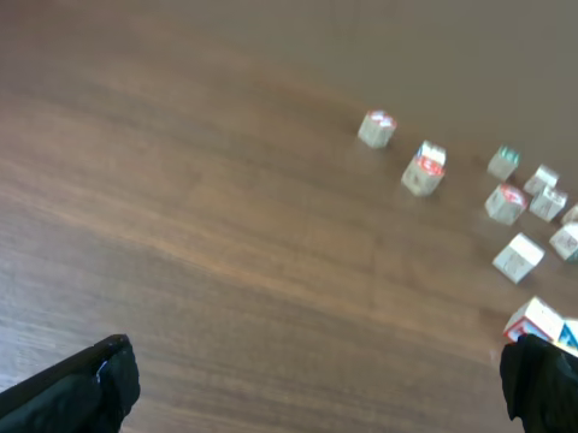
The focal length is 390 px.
1. Ranking the surface at [34, 224] and the surface at [335, 122] by distance from the camera, which comes out farther?
The surface at [335, 122].
2. Tell me which of the surface at [225, 135] and the surface at [196, 39] sits nearer to the lens.
The surface at [225, 135].
3. Between the surface at [470, 220] and the surface at [196, 39], how far is it?
About 0.428 m.
